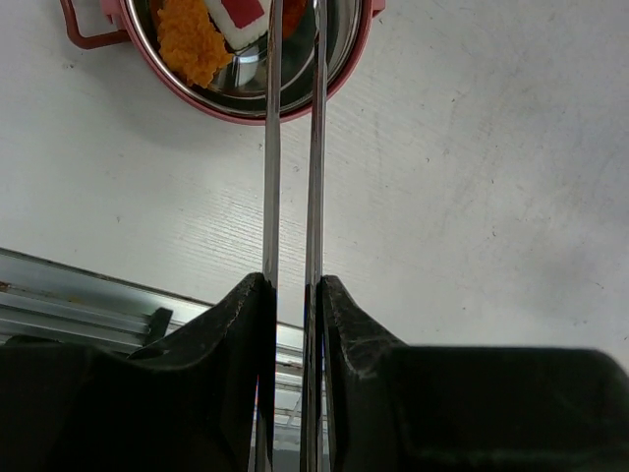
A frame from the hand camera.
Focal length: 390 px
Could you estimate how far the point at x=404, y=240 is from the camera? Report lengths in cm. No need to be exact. 37 cm
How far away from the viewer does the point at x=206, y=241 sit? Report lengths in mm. 314 mm
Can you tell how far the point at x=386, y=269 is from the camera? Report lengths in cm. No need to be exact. 38 cm
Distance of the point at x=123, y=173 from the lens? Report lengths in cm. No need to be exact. 28 cm
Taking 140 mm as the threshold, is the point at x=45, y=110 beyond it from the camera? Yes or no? Yes
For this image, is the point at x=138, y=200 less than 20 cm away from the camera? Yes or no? No
